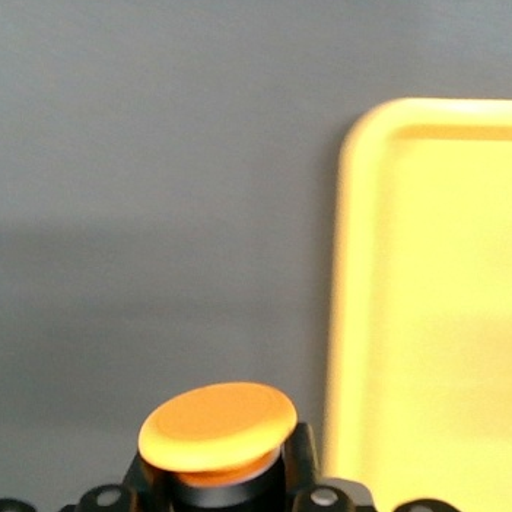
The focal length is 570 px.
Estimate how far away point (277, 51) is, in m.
0.335
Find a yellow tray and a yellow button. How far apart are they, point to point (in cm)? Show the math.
Yellow tray: pixel (502, 223), depth ≈ 35.5 cm
Yellow button: pixel (219, 428), depth ≈ 13.4 cm
Difference across the image ≈ 17.7 cm
Depth difference = 35.5 − 13.4 = 22.1 cm
Straight-line distance = √(difference across the image² + depth difference²) = √(17.7² + 22.1²) = 28.3 cm
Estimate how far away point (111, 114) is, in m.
0.350
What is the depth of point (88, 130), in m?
0.354
